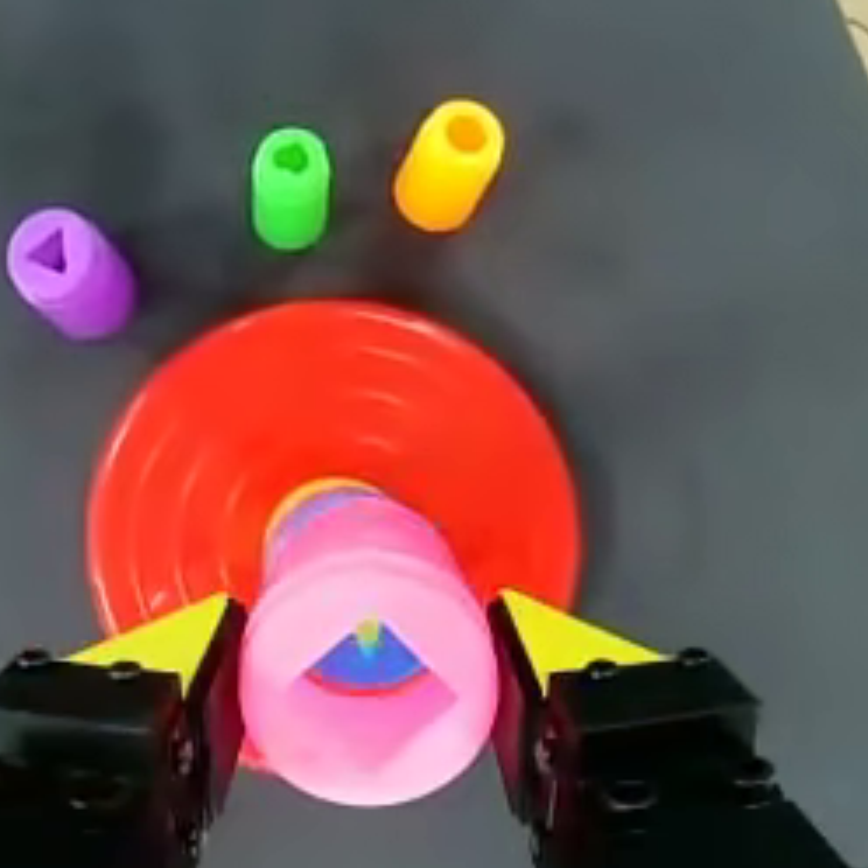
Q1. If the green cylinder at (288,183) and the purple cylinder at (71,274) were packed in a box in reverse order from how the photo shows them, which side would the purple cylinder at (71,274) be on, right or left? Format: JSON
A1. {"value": "right"}

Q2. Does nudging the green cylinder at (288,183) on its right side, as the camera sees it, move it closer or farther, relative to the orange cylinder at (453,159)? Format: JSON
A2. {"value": "farther"}

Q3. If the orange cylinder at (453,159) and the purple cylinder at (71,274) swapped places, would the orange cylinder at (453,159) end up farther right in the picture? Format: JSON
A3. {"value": "no"}

